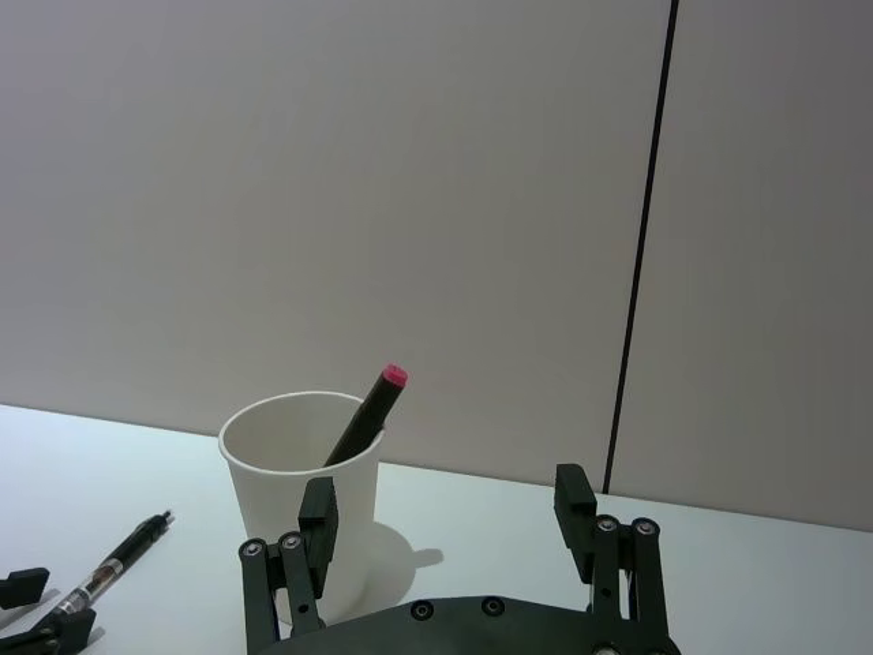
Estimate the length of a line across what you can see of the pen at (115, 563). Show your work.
True size ≈ 9.3 cm
Edge pixels: (63, 615), (170, 511)
Size in pixels = √((170 - 63)² + (615 - 511)²) = 149 px
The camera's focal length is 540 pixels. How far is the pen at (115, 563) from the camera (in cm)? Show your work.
Depth = focal length × true size / size in pixels = 540 × 9.3 / 149 = 33.7 cm
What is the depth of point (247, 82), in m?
0.382
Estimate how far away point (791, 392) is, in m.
0.372
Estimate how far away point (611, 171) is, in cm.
35.0
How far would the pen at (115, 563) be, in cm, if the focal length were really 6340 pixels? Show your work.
Depth = focal length × true size / size in pixels = 6340 × 9.3 / 149 = 395.7 cm
